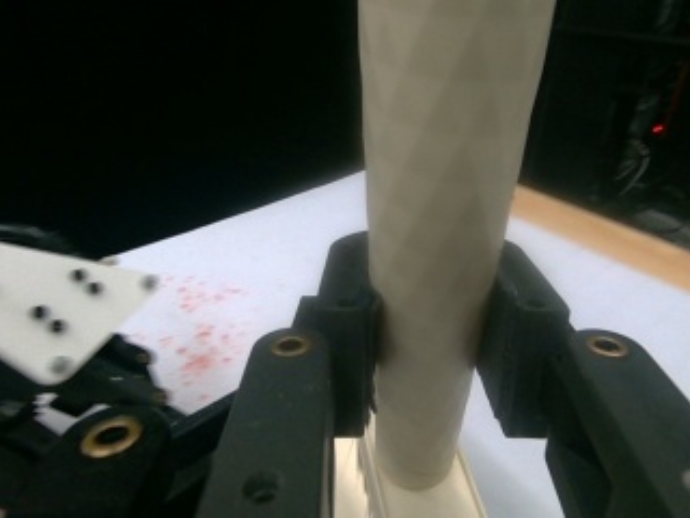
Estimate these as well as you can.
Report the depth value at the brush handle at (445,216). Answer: It's about 0.070 metres away.
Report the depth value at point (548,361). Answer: It's about 0.075 metres away.
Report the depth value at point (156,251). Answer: It's about 0.458 metres away.
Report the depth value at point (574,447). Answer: It's about 0.068 metres away.
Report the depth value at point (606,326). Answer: It's about 0.326 metres away.
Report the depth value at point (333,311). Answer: It's about 0.077 metres away.
